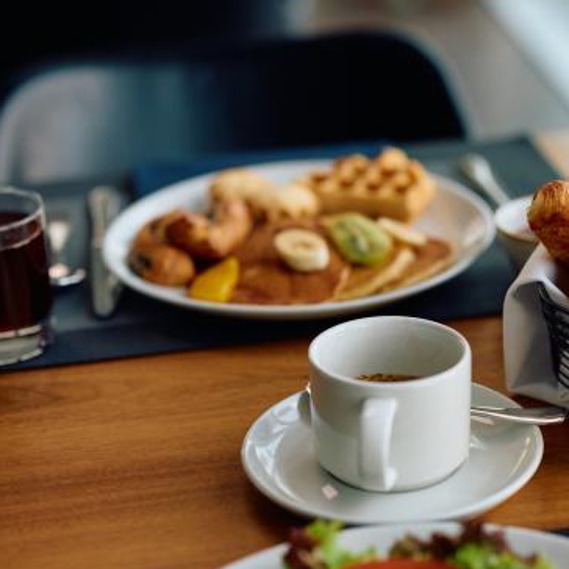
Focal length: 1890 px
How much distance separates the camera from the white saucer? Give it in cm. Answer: 94.7 cm
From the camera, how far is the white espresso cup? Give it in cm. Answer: 92.5 cm
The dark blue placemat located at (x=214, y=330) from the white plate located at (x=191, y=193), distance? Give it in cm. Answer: 21.9 cm
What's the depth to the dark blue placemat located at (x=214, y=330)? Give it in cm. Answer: 118.1 cm
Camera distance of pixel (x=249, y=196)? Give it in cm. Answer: 132.5 cm
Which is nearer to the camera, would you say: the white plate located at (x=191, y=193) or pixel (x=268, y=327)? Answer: Pixel (x=268, y=327)
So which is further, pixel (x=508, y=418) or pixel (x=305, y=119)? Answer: Pixel (x=305, y=119)
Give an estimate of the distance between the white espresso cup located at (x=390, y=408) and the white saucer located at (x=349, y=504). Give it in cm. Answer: 5.7 cm
